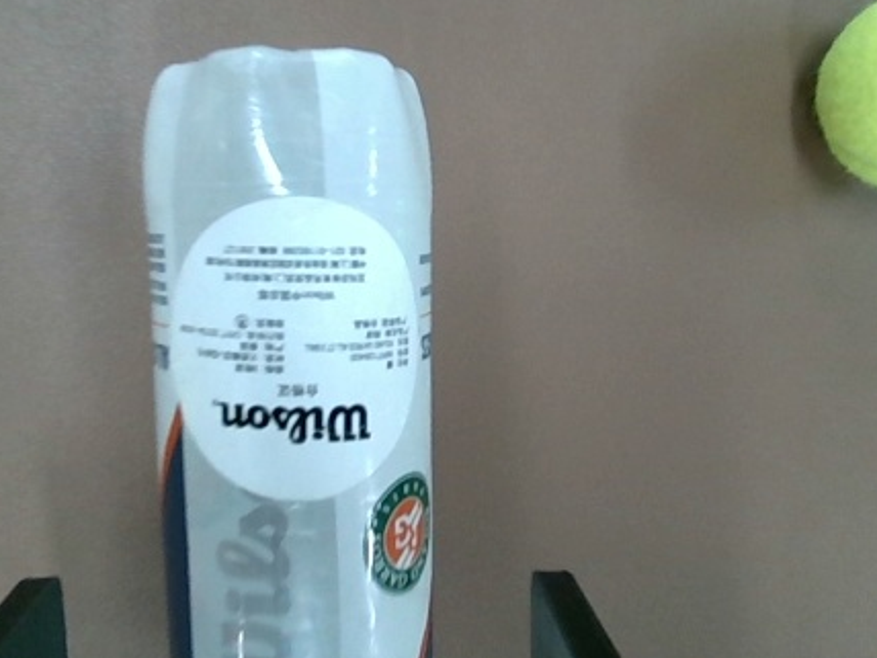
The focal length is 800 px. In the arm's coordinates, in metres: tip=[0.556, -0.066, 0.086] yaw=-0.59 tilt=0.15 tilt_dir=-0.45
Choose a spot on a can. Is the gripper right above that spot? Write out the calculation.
Can: at (289, 480)
Going straight down, the gripper lands at: (289, 544)
Gap right in the picture ≈ 0.000 m
Gap up in the picture ≈ 0.014 m
Picture right, in the arm's axes = (cos(yaw), sin(yaw)) = (cos(-0.59), sin(-0.59)) = (0.831, -0.556)
Picture up, in the arm's axes = (-sin(yaw), cos(yaw)) = (0.556, 0.831)
Move = gap right × picture right + gap up × picture up = 0.000 × (0.831, -0.556) + 0.014 × (0.556, 0.831) = (0.008, 0.012) m
Goal = tip + move = (0.556, -0.066) + (0.008, 0.012) = (0.564, -0.054) m
Distance to move = √(0.008² + 0.012²) = 0.014 m
Lined up (within 0.02 m)? 0.014 < 0.02, so yes
